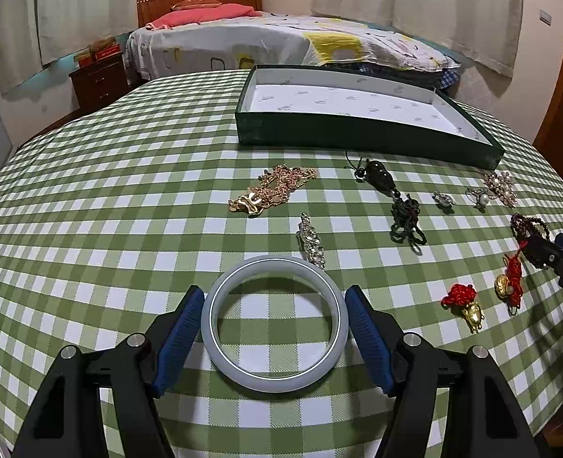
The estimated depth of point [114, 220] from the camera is 16.5 centimeters.
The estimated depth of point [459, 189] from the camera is 20.6 centimeters.
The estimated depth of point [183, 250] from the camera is 15.1 centimeters.
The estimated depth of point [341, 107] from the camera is 30.4 centimeters.
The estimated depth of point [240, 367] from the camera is 9.8 centimeters.
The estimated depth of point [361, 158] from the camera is 21.6 centimeters.
